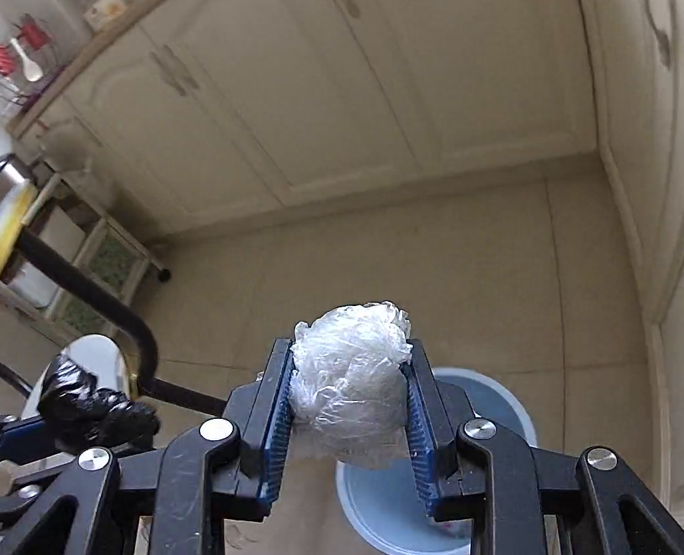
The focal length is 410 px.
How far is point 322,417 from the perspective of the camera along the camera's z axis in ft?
0.326

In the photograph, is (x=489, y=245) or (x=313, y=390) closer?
(x=313, y=390)

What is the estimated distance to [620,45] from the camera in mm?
403

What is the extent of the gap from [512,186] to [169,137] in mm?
900

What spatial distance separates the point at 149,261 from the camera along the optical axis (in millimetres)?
1362

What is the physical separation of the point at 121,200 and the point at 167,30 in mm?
707

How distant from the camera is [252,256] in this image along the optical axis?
1227mm

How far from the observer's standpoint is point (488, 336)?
76.3 cm

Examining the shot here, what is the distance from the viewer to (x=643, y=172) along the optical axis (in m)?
0.466

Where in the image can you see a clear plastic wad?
(351, 372)

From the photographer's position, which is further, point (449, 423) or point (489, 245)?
point (489, 245)

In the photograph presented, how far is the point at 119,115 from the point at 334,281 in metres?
0.749

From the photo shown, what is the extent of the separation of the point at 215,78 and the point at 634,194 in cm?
88.2

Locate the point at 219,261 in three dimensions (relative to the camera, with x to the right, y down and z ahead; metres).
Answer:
(-0.399, -0.050, 1.295)

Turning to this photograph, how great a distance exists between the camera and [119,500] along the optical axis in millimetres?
64

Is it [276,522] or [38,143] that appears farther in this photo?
[38,143]

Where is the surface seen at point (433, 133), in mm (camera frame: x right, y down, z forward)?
(202, -316, 852)

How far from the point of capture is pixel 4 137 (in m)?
1.064
